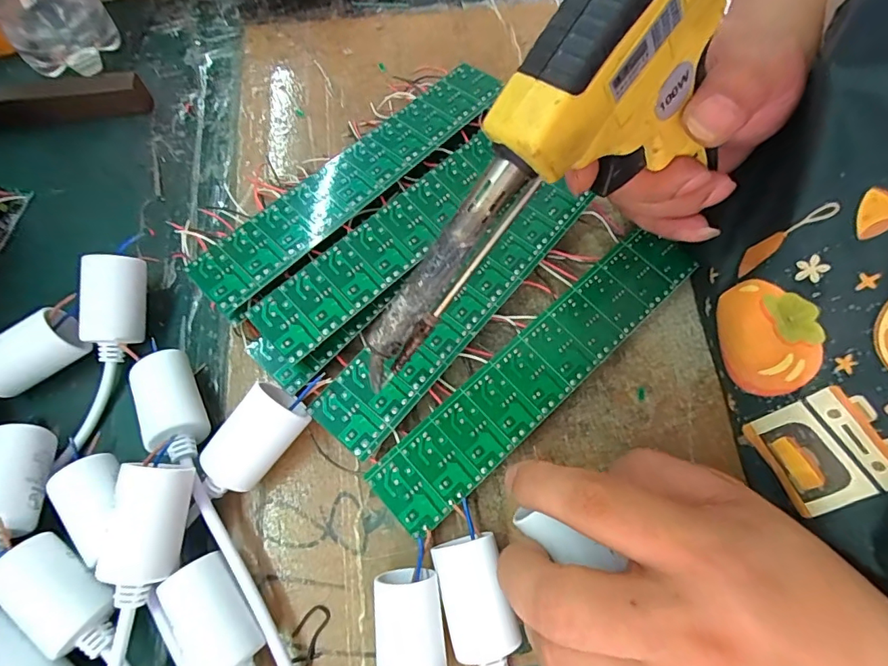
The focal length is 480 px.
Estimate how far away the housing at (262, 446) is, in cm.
22.2
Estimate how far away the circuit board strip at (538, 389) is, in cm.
24.3
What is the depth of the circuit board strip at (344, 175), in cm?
25.8
